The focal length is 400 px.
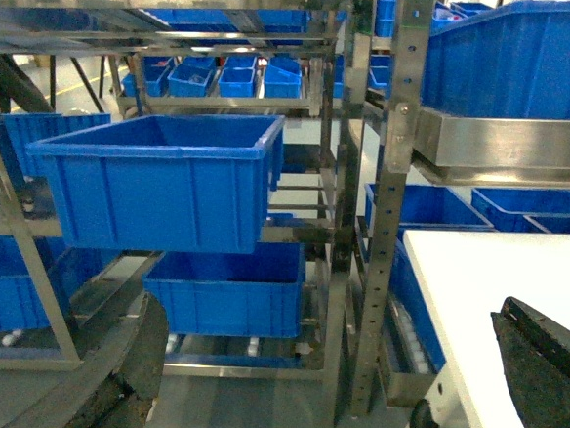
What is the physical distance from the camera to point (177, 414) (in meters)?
1.133

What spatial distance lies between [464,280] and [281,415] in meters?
0.804

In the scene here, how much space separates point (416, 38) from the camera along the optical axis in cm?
64.2

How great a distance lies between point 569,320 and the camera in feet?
1.536

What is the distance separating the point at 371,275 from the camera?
0.850 metres

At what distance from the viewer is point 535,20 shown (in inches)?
20.77

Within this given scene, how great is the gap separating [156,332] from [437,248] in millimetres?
582

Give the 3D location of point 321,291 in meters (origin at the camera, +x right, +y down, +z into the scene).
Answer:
(0.119, 0.256, 1.289)

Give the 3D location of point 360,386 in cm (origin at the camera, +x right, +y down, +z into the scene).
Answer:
(19.9, 45.6, 102.0)

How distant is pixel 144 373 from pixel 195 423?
118.2 cm

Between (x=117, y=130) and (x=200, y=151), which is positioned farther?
(x=117, y=130)

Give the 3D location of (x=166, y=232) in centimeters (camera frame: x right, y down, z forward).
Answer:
(-18.9, 2.9, 63.5)

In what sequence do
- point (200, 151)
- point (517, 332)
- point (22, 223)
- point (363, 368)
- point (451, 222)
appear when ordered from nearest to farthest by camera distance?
point (517, 332)
point (200, 151)
point (22, 223)
point (363, 368)
point (451, 222)

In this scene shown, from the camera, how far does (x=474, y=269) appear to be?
563 millimetres

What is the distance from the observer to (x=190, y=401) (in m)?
1.169

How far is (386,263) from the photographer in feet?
2.738

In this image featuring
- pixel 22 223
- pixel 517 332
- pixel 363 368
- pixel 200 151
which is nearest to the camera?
pixel 517 332

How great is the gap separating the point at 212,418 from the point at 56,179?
2.714 feet

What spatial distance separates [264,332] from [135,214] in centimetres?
55.3

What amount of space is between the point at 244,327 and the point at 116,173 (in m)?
0.591

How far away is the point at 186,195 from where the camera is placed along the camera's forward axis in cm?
60.9

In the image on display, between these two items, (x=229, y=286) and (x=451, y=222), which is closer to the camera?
(x=229, y=286)

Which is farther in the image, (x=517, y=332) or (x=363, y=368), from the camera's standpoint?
(x=363, y=368)
